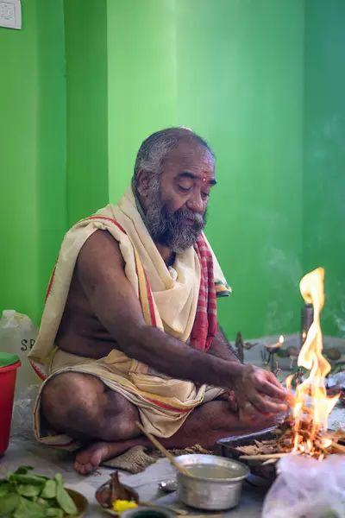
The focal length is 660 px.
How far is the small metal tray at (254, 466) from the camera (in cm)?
287.1
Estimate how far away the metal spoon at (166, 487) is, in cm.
277.1
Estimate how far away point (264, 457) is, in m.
2.602
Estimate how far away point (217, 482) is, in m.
2.539
